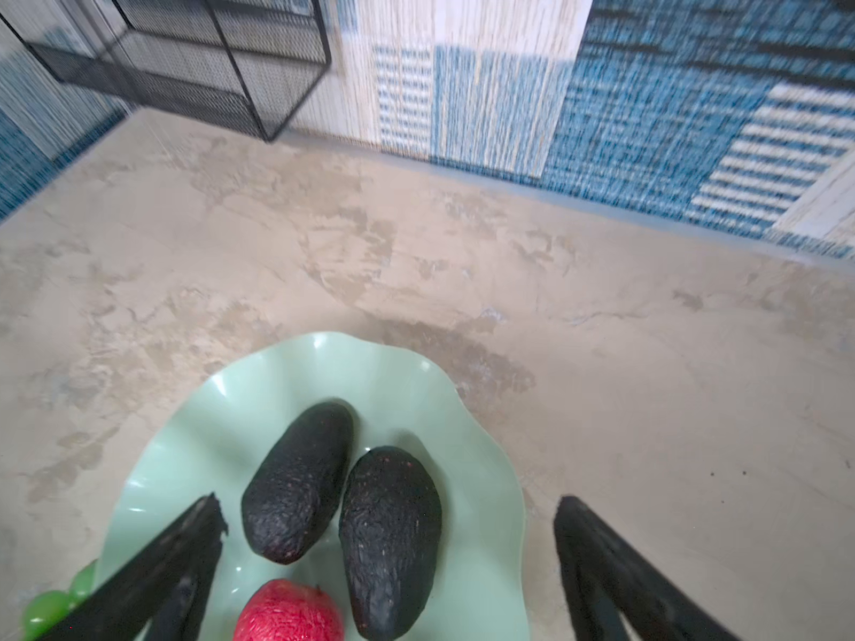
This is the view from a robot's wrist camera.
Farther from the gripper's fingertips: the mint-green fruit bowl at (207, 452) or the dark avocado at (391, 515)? The mint-green fruit bowl
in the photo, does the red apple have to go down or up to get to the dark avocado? Up
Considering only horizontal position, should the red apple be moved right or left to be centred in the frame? Right
